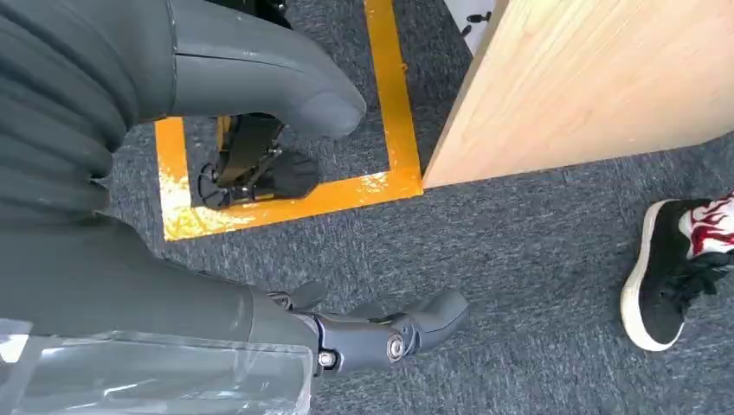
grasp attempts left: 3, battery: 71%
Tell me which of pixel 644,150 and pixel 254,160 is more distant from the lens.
pixel 644,150
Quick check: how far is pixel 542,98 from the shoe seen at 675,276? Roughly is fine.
around 46 cm
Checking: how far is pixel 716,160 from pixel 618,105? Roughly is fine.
around 49 cm
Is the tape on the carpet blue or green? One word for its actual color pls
Orange
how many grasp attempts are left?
There are 3 grasp attempts left.
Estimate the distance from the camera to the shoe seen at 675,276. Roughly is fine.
around 63 cm
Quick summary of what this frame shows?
A gray robotic hand is held over a dark carpet marked with orange tape, with a light wood panel at the upper right and someone's shoe at the right edge.
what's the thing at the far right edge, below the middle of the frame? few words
A black shoe with white sole
